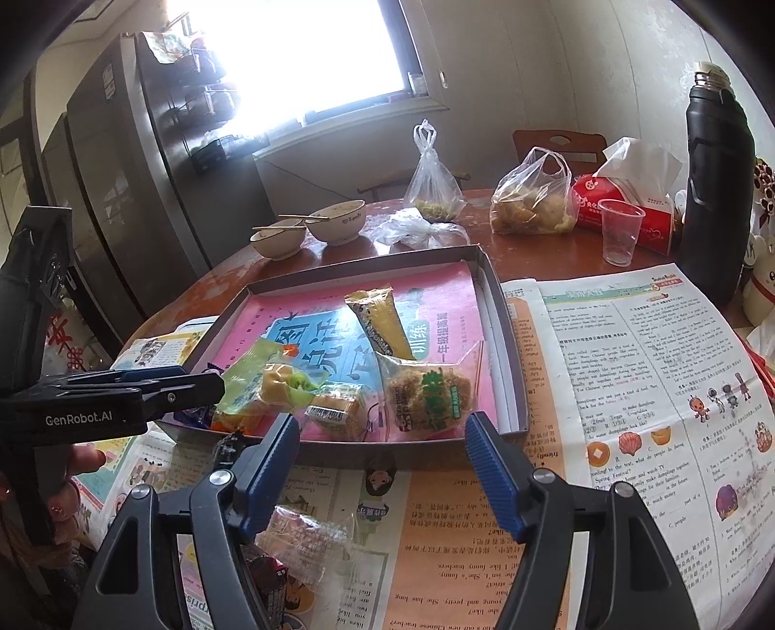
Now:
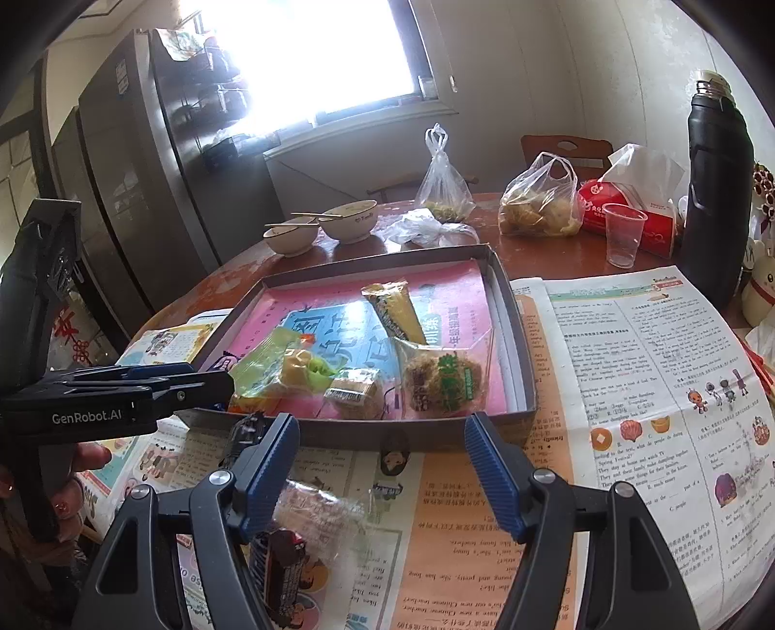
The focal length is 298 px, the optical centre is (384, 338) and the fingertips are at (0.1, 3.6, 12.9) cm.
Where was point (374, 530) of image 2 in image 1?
[359, 552]
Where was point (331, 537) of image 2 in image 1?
[313, 563]
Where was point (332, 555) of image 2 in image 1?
[315, 579]
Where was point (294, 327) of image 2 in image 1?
[279, 336]
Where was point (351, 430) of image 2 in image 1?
[332, 450]
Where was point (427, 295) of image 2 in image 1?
[415, 300]
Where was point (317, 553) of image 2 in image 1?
[301, 578]
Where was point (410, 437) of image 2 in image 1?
[396, 455]
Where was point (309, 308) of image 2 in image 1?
[294, 315]
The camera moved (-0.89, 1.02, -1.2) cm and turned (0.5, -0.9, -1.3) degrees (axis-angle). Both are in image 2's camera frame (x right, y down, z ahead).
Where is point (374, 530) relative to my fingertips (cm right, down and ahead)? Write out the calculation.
In image 1: (359, 552)
Lens distortion: too large to triangulate
Depth ≈ 15.0 cm
Right of the camera ≈ -0.6 cm
Down from the camera ≈ 11.3 cm
Offset = (right, down, depth) - fingertips = (-0.6, 11.3, 15.0) - (0.1, 3.6, 12.9) = (-0.7, 7.7, 2.1) cm
Between the fingers? no
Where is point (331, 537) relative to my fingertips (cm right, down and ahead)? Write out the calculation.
In image 1: (313, 563)
Lens distortion: too large to triangulate
Depth ≈ 12.6 cm
Right of the camera ≈ -2.7 cm
Down from the camera ≈ 10.1 cm
Offset = (right, down, depth) - fingertips = (-2.7, 10.1, 12.6) - (0.1, 3.6, 12.9) = (-2.8, 6.5, -0.3) cm
Between the fingers? no
